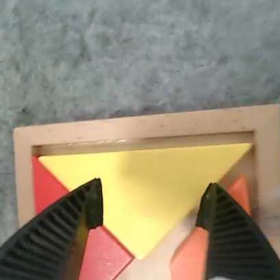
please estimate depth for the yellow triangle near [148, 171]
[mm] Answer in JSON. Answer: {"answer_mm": 136}
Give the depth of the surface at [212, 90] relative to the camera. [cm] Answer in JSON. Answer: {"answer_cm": 13.7}
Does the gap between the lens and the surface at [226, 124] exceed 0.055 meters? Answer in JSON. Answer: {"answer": true}
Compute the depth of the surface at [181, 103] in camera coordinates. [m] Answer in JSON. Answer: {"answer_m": 0.140}
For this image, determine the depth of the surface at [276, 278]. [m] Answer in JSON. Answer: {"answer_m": 0.082}
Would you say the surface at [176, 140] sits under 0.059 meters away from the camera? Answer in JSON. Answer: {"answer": false}
